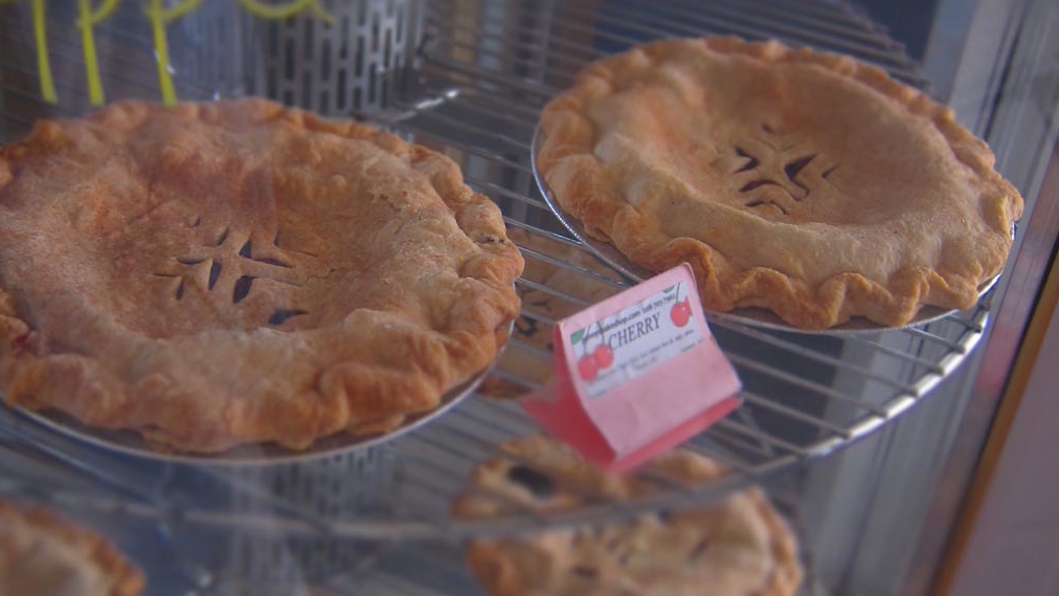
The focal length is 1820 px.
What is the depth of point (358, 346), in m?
0.76
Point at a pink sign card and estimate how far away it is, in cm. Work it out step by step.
Position in the image: (636, 374)
Opposite edges: (558, 437), (703, 318)
Size in pixels = √((703 − 558)² + (437 − 318)²) = 188 px
True size ≈ 7.8 cm
Depth = focal length × true size / size in pixels = 1820 × 7.8 / 188 = 75.5 cm
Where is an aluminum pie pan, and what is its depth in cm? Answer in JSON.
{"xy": [205, 460], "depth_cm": 72.3}
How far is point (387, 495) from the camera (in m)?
0.73
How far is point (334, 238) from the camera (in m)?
0.86
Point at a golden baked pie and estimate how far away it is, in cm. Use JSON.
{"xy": [222, 271], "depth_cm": 82.1}
